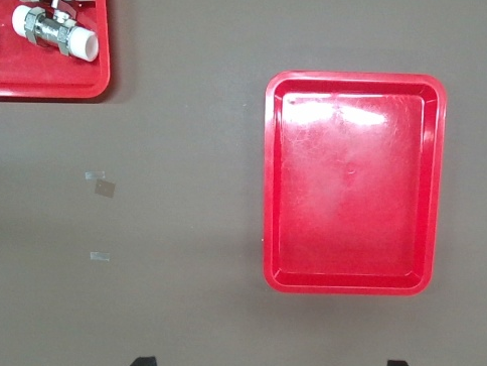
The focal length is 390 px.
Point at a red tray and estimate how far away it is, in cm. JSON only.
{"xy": [351, 185], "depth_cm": 61.4}
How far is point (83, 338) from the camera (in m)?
0.660
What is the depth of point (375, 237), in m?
0.628
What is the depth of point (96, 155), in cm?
60.6
